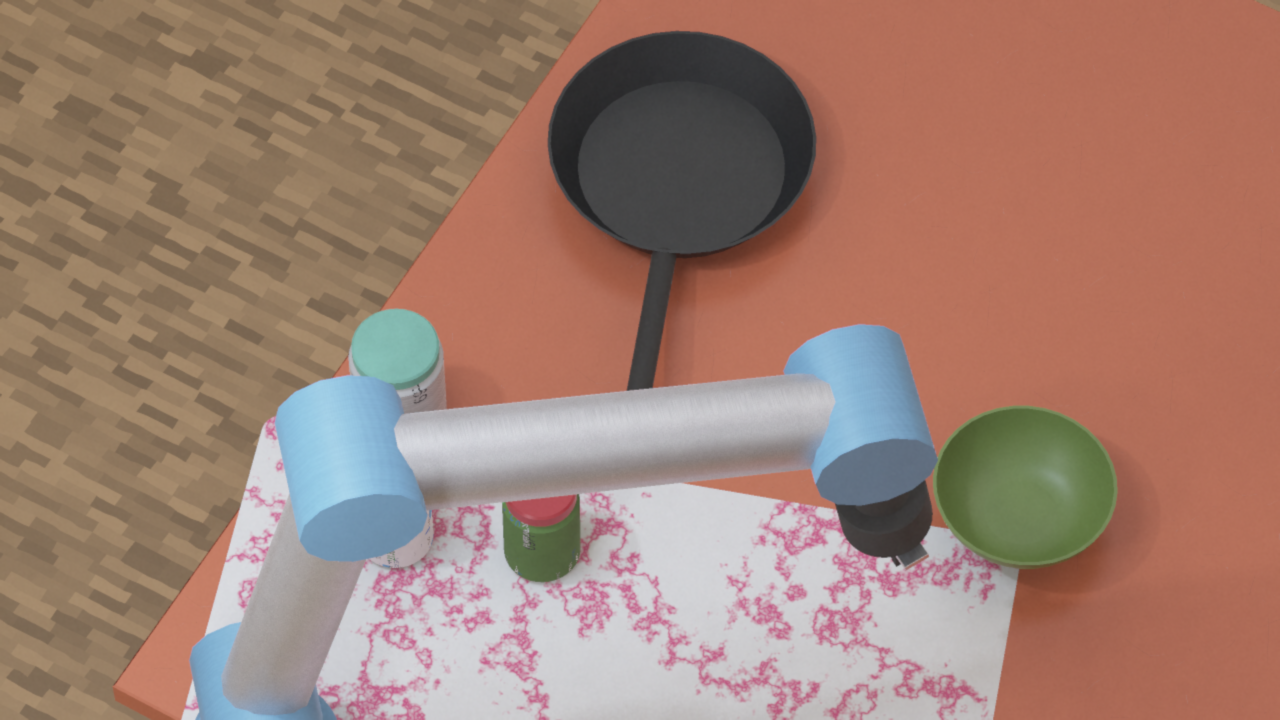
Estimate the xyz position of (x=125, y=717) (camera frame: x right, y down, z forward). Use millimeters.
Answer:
(-546, 379, 4905)

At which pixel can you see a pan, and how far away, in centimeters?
(679, 155), 415.9 centimeters

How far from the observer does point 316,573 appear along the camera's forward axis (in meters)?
3.524

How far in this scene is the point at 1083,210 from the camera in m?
4.135

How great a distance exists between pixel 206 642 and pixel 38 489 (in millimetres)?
1343

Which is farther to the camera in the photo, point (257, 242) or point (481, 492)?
point (257, 242)

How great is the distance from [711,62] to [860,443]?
76.1cm

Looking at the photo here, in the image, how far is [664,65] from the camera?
4.193m

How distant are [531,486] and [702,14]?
87.8 cm

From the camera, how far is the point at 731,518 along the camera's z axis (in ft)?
13.016

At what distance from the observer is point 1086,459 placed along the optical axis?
13.007 feet

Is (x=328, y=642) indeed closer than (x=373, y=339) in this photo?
Yes

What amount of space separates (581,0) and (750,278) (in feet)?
4.455

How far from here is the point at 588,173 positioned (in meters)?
4.148

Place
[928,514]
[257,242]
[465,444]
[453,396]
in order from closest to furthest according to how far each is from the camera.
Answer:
1. [465,444]
2. [928,514]
3. [453,396]
4. [257,242]

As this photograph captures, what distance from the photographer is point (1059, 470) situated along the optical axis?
3980 millimetres

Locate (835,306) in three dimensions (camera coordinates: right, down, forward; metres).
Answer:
(0.173, -0.047, 4.080)

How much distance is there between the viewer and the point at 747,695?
3878 mm
